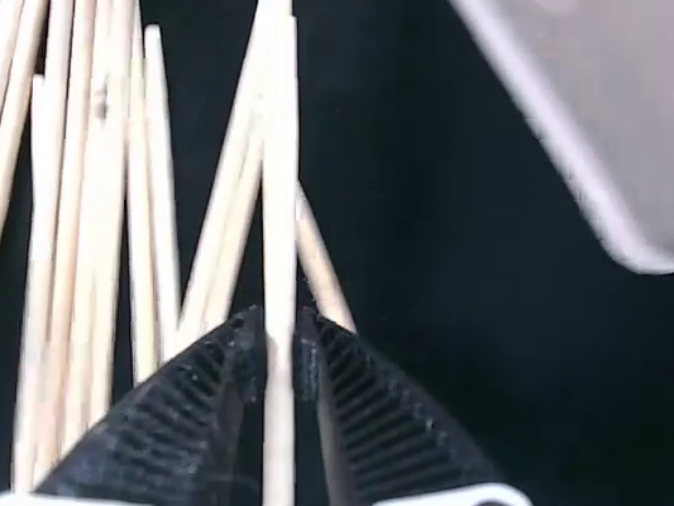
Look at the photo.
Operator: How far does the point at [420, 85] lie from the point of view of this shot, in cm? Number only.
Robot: 16.8
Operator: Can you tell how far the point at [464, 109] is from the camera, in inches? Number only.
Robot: 6.6
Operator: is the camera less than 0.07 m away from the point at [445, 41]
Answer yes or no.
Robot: No
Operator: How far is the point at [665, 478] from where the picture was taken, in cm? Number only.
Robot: 17.3
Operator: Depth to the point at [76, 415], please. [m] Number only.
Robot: 0.164
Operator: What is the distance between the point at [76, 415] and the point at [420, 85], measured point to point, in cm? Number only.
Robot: 13.8
